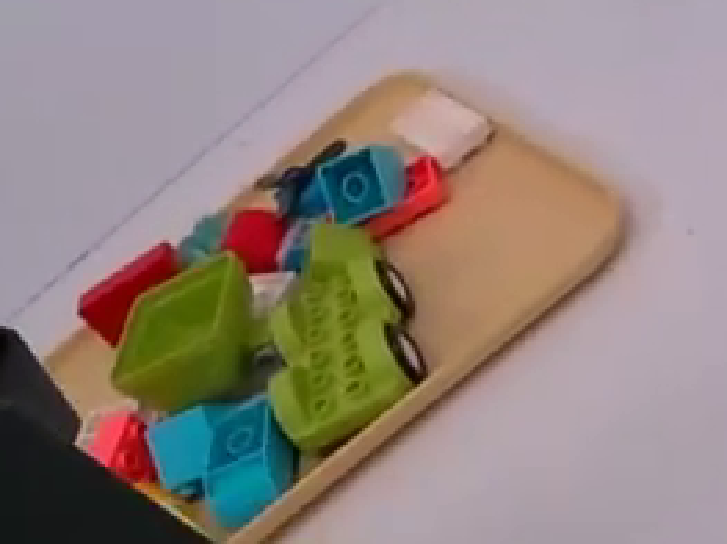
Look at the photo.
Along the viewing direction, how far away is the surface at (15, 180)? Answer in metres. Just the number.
0.708
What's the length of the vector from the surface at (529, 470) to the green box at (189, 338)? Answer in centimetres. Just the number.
18.7
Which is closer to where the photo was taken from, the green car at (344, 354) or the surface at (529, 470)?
surface at (529, 470)
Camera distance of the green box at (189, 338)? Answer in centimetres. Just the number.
49.8
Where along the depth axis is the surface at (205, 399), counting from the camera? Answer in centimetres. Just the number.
48.5
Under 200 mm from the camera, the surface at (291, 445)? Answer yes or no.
No.
